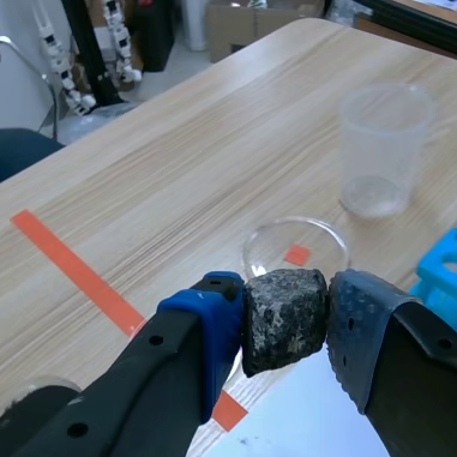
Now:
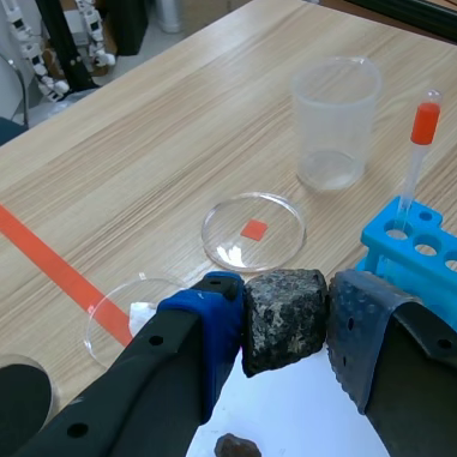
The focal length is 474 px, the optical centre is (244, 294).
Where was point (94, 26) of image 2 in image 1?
[122, 43]
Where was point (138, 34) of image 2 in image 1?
[164, 51]
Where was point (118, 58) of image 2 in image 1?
[144, 74]
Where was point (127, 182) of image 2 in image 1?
[167, 202]
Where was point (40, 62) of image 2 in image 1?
[68, 77]
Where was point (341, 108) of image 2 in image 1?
[393, 135]
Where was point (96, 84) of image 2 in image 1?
[122, 99]
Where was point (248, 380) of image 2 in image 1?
[294, 413]
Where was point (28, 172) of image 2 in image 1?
[66, 188]
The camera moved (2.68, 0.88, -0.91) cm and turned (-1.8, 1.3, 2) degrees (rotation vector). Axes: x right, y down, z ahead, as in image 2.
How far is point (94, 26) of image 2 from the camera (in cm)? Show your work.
Match in image 1: (122, 43)
Lens distortion: small
Without the rotation = (122, 43) rotated by (1.8, -1.3, -2) degrees = (99, 27)
Disparity in x = 99 - 94 = 5 px, too small to triangulate
Depth by eye ≈ 182.0 cm
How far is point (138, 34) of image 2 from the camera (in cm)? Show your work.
Match in image 1: (164, 51)
Lens distortion: small
Without the rotation = (164, 51) rotated by (1.8, -1.3, -2) degrees = (143, 34)
Disparity in x = 143 - 138 = 5 px, too small to triangulate
Depth by eye ≈ 207.9 cm
